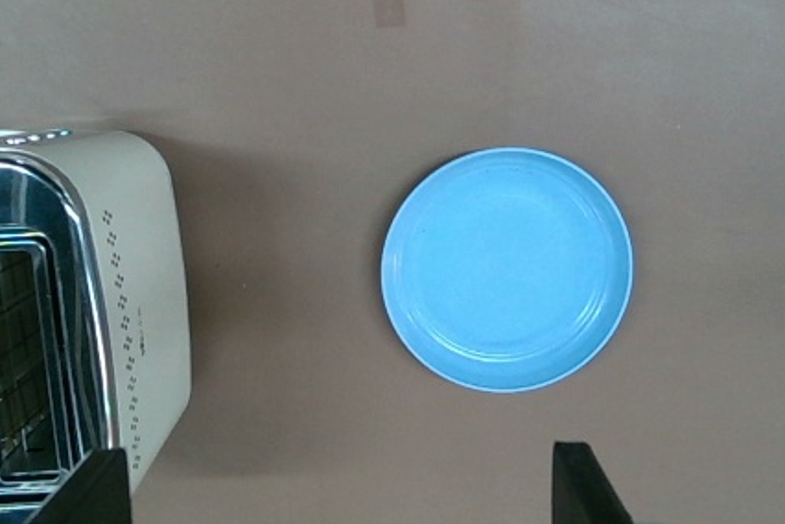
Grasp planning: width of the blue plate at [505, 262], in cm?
19.7 cm
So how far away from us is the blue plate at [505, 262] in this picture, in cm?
57.5 cm
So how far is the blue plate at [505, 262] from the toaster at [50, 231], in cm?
33.7 cm
